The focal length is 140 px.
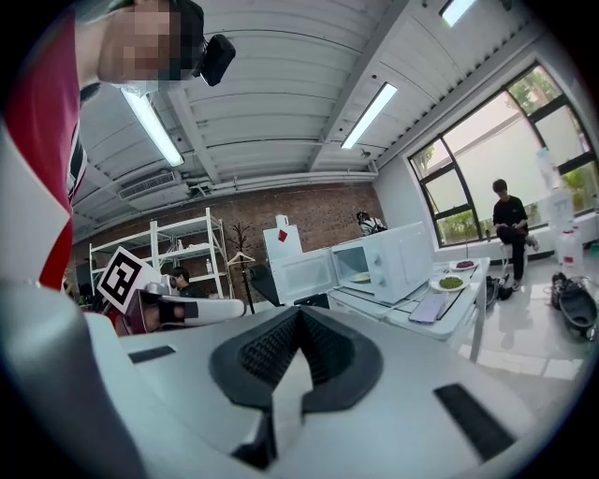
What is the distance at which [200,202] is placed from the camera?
228.9 centimetres

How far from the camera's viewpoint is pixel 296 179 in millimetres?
2608

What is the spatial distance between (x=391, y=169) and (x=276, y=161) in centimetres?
259.3

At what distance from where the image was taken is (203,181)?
2022 mm

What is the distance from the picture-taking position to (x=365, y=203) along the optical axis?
3222 mm

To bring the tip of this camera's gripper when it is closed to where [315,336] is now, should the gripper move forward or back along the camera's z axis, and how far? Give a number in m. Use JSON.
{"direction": "back", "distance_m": 0.025}

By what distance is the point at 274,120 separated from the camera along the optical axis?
155.1cm

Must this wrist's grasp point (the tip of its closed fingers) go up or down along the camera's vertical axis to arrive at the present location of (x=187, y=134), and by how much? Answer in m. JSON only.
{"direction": "up", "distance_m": 1.274}

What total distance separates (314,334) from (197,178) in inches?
109.68

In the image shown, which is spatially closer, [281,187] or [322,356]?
[322,356]

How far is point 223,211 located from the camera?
2381mm

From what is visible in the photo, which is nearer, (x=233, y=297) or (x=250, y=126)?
(x=250, y=126)

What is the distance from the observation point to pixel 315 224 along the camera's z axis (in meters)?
2.781

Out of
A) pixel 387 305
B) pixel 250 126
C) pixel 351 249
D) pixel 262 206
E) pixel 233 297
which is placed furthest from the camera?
pixel 262 206

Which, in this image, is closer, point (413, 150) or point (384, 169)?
point (413, 150)

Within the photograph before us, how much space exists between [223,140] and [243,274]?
1964 mm

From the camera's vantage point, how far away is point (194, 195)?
2169 millimetres

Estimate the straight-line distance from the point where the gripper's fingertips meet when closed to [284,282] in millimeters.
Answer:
646

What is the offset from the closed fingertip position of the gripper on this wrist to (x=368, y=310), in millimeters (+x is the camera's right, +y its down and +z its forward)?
(243, 202, 325)

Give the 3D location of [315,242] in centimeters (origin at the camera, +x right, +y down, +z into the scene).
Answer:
(29.9, 11.0, 270.0)

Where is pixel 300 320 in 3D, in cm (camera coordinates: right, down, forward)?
(0.0, 6.3, 9.7)

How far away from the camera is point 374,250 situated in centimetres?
44.0

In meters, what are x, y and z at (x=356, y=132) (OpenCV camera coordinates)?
(0.781, -1.470, 1.639)

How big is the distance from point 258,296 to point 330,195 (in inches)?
97.32

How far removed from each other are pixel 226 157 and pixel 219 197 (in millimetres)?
778

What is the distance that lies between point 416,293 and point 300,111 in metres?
2.199

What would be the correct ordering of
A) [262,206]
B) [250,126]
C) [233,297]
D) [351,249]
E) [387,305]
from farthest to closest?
[262,206], [233,297], [250,126], [351,249], [387,305]
